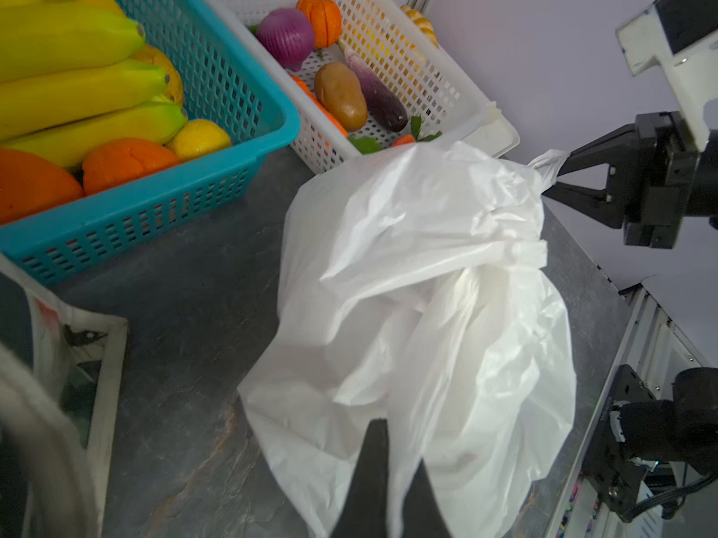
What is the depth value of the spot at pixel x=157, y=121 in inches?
~10.4 inches
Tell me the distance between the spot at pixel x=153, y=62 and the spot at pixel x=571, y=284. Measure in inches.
~24.1 inches
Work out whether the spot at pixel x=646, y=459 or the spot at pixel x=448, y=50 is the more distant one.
the spot at pixel x=448, y=50
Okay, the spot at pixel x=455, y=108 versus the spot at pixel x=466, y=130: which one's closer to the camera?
the spot at pixel x=466, y=130
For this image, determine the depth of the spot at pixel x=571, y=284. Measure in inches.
~18.8 inches
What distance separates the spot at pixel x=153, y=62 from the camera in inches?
~11.6 inches
